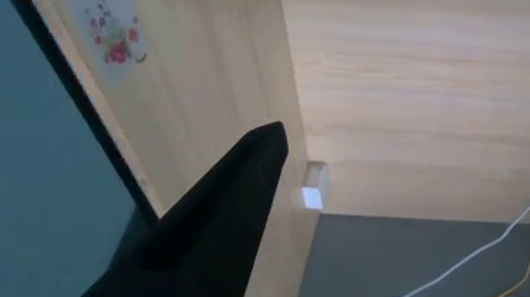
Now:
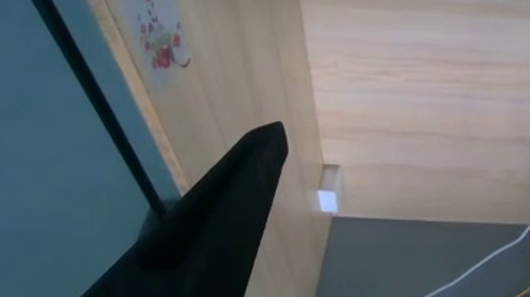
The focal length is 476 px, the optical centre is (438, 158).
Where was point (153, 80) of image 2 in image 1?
[105, 75]
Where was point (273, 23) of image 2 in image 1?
[248, 19]
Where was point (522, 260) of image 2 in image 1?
[507, 259]
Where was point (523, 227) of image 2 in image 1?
[506, 225]
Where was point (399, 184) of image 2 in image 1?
[384, 182]
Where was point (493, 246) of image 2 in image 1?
[479, 244]
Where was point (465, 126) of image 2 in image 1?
[448, 124]
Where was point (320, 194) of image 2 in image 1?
[305, 191]
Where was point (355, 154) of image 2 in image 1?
[339, 151]
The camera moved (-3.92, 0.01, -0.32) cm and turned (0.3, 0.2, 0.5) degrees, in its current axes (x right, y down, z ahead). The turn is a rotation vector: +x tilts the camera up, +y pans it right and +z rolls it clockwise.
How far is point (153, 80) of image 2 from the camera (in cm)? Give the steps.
Match in image 1: (105, 75)
Lens distortion: small
Without the rotation = (105, 75) rotated by (-0.3, -0.2, -0.5) degrees = (102, 80)
Shift in x = 102 - 153 = -51 px
Pixels from centre = 102 - 438 = -336 px
Depth = (focal length * move right - pixels from centre * move ahead) / shift = (476 * (-3.92) - (-336) * (-0.32)) / (-51) = (-1865.92 - 107.52) / (-51) = -1973.44 / (-51) = 38.7 cm
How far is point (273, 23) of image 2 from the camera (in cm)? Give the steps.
Match in image 1: (248, 19)
Lens distortion: small
Without the rotation = (248, 19) rotated by (-0.3, -0.2, -0.5) degrees = (245, 23)
Shift in x = 245 - 273 = -28 px
Pixels from centre = 245 - 438 = -193 px
Depth = (focal length * move right - pixels from centre * move ahead) / shift = (476 * (-3.92) - (-193) * (-0.32)) / (-28) = (-1865.92 - 61.76) / (-28) = -1927.68 / (-28) = 68.8 cm
